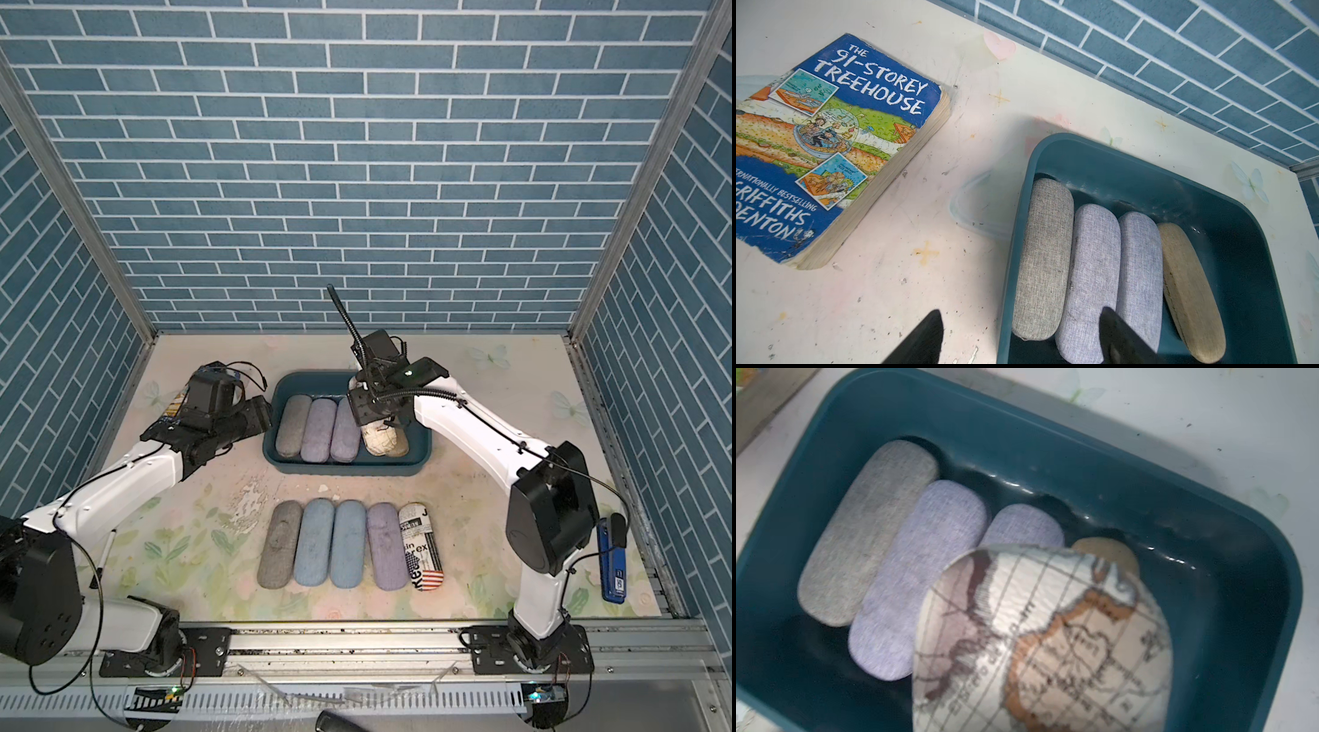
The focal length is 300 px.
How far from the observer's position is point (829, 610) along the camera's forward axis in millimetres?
230

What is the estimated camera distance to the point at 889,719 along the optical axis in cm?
22.1

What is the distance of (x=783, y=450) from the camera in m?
0.310

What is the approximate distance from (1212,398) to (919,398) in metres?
0.270

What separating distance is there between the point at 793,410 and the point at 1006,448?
0.237m

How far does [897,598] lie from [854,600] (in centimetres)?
3.9

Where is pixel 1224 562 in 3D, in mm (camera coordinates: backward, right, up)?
(-252, 159, -11)

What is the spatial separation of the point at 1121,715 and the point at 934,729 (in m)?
0.041

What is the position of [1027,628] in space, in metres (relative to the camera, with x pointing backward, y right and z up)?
(-0.062, 0.000, -0.016)

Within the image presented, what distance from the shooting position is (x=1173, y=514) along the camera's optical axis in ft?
0.789

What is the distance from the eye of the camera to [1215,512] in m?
0.219

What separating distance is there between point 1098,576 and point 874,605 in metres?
0.214

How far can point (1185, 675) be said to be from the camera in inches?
9.74

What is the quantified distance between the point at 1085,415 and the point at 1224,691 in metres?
0.250

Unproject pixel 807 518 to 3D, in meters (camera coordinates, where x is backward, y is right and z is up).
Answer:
(-0.231, -0.174, 0.023)

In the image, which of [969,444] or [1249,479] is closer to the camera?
[969,444]

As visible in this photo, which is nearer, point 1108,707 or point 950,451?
point 1108,707

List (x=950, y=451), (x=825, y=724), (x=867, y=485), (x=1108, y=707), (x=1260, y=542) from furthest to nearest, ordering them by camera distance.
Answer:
(x=950, y=451) > (x=867, y=485) > (x=1260, y=542) > (x=825, y=724) > (x=1108, y=707)

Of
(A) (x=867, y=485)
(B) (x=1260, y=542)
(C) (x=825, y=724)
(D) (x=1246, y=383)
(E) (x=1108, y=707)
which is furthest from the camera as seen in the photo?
(D) (x=1246, y=383)

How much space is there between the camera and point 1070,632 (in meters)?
0.061

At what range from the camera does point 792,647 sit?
0.758ft

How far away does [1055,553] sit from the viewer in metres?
0.069

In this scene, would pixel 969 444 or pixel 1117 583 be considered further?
pixel 969 444
